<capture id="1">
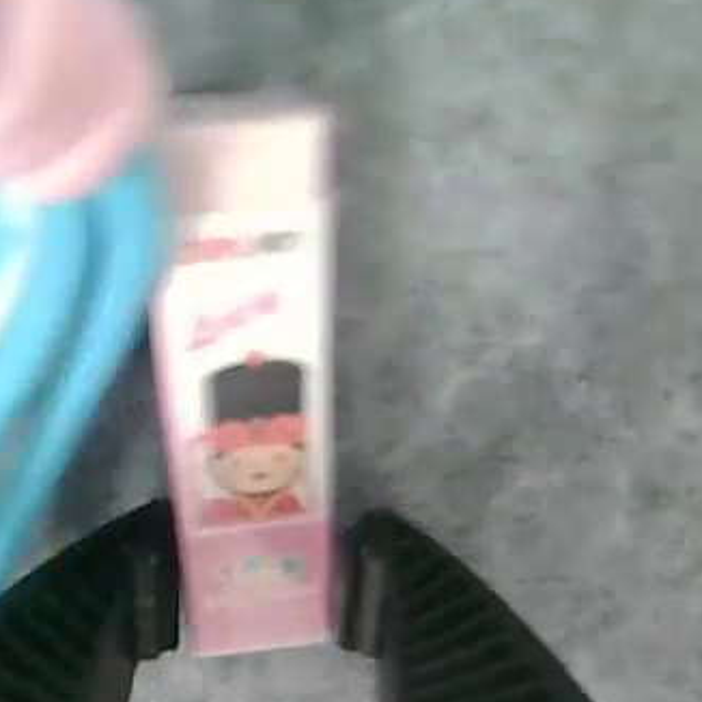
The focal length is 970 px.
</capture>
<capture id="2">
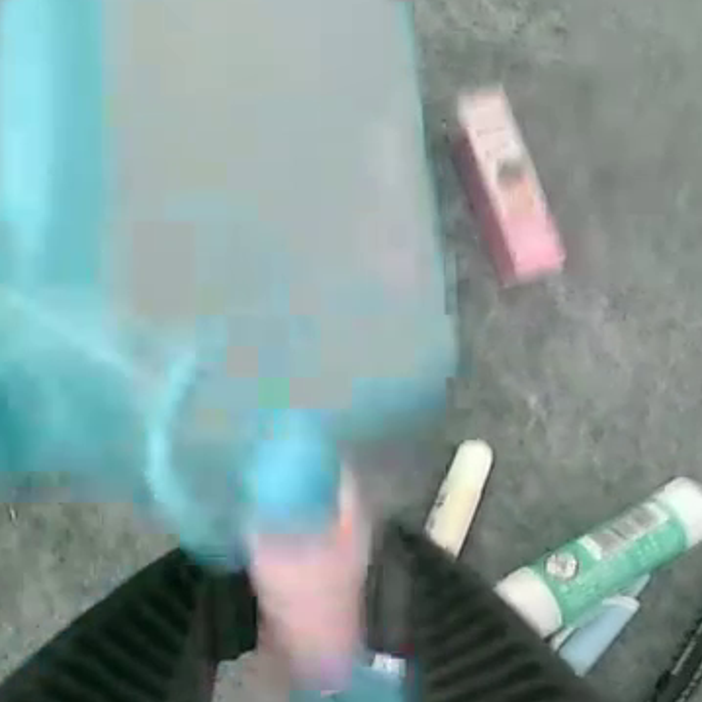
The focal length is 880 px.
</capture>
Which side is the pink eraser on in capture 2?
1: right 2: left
1
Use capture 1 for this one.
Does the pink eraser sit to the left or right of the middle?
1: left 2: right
1
